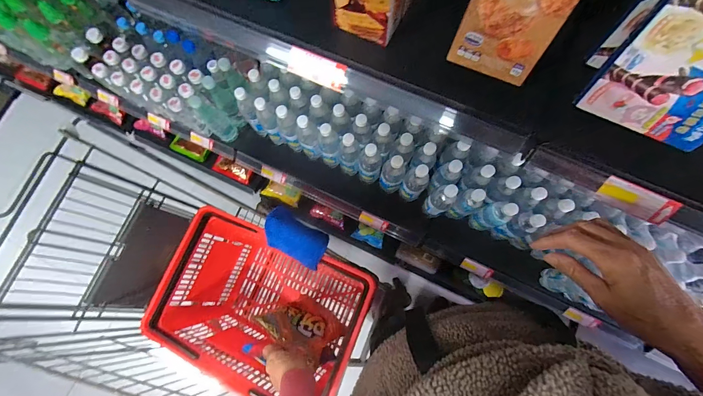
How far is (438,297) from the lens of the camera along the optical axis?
120.5 centimetres

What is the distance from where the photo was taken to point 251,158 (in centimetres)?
105.0

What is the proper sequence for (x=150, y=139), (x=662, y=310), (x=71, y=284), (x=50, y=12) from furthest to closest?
(x=150, y=139), (x=50, y=12), (x=71, y=284), (x=662, y=310)

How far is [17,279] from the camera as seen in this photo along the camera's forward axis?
0.572 m

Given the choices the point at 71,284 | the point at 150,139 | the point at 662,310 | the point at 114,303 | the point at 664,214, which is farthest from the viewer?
the point at 150,139

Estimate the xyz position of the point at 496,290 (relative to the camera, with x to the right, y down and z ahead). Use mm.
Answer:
(494, 317, 1037)

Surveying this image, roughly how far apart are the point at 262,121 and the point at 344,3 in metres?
0.521

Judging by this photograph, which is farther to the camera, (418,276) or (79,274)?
(418,276)

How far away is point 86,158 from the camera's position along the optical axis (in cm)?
62.2

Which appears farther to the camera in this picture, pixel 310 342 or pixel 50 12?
pixel 50 12

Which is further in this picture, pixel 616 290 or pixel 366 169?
pixel 366 169

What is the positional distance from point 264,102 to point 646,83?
0.747 m

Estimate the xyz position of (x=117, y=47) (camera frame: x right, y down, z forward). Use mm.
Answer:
(-706, -455, 916)

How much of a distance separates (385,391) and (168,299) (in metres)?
0.588

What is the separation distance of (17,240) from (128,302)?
0.278m

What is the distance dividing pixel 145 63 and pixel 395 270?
1128mm

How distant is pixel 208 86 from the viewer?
84.8 cm

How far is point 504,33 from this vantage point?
1.207ft

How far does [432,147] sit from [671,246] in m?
0.592

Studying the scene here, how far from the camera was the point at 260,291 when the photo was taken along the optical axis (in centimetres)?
89.7

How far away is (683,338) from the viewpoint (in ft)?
0.840

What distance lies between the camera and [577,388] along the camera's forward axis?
21.8 cm

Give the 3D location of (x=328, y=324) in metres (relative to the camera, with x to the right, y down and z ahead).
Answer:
(-0.055, 0.298, 0.718)
